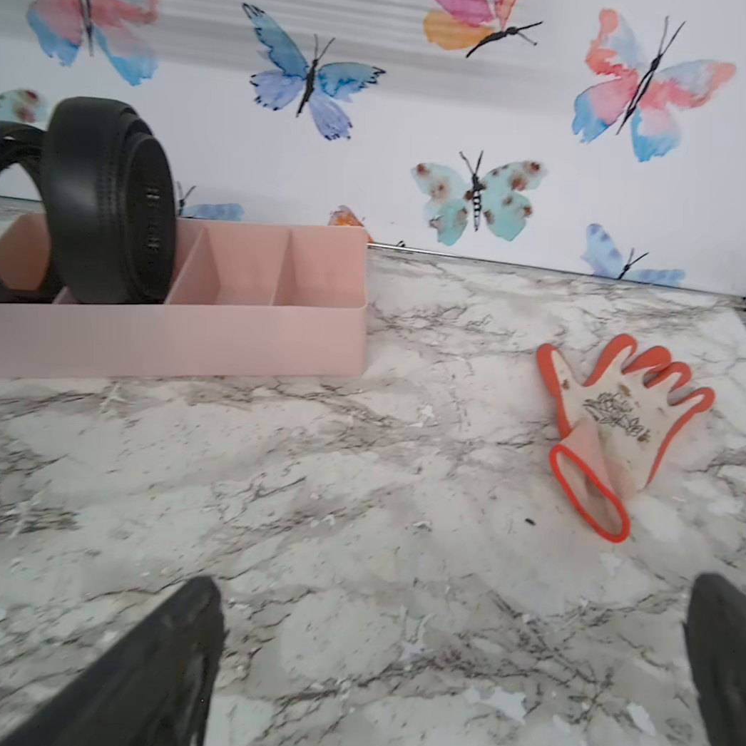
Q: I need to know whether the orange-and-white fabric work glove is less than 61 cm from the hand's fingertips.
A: yes
